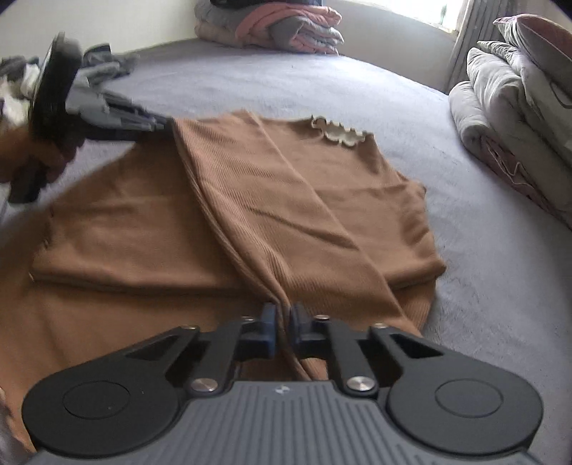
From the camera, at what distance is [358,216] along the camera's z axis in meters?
0.250

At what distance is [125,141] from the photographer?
0.750ft

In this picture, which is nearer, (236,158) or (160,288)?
(160,288)

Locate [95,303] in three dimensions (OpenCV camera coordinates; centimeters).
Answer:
(-13.5, 4.4, 15.5)

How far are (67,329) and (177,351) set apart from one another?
14.0 cm

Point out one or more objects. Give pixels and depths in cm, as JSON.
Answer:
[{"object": "cream frilled collar", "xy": [340, 134], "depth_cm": 36.6}, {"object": "brown ribbed sweater", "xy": [286, 200], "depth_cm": 24.3}, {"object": "grey bedcover", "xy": [482, 250], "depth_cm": 25.6}]

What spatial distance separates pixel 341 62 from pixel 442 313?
1200 mm

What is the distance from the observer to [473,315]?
19.4cm

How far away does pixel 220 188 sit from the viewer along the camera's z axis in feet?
0.762

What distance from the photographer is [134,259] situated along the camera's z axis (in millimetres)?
181

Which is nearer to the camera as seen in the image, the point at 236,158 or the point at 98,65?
the point at 236,158

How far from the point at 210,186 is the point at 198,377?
0.190 m

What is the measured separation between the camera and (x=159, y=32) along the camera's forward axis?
1348 mm

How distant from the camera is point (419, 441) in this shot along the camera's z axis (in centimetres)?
3.6

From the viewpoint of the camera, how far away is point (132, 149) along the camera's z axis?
268 mm

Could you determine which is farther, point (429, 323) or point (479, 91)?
point (479, 91)

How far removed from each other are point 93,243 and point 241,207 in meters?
0.134

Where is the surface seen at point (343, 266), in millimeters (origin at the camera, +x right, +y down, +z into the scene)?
(46, 18, 196)
